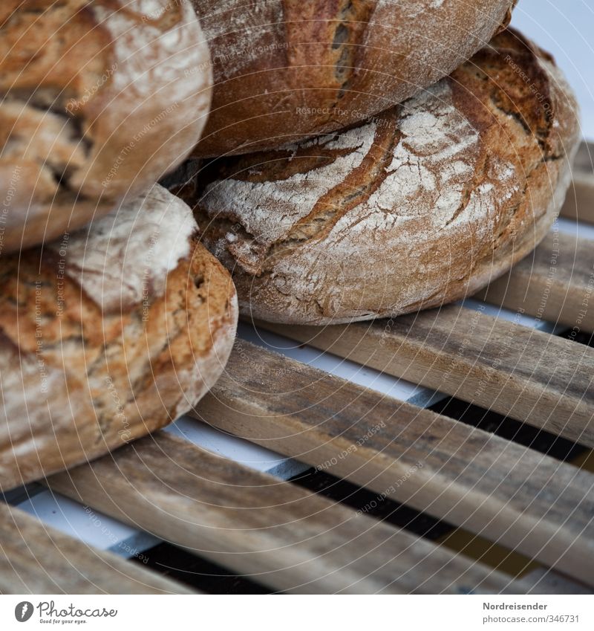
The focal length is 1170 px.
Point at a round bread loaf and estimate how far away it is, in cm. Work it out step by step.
Location: (399, 197)
Endpoints: (230, 268), (575, 120)
Apparent size = sqrt((575 - 230)**2 + (268 - 120)**2) = 375 px
True size ~ 26.0 cm
Distance = focal length * true size / apparent size = 1170 * 26.0 / 375 = 81.1 cm
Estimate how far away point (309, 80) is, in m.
0.74
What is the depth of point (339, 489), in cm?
72.4
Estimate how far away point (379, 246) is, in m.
0.79
